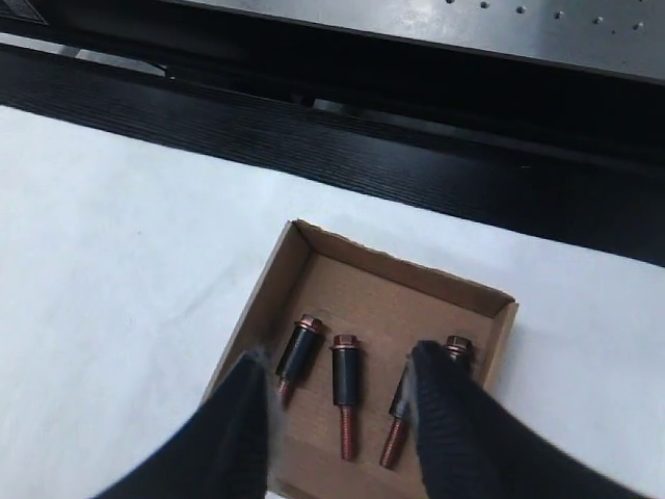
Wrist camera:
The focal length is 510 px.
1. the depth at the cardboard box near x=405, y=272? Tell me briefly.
34.7 centimeters.
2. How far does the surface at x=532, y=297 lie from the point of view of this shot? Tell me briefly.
Depth: 36.6 centimeters.
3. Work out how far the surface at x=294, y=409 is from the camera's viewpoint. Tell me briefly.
That's 35.8 centimeters.
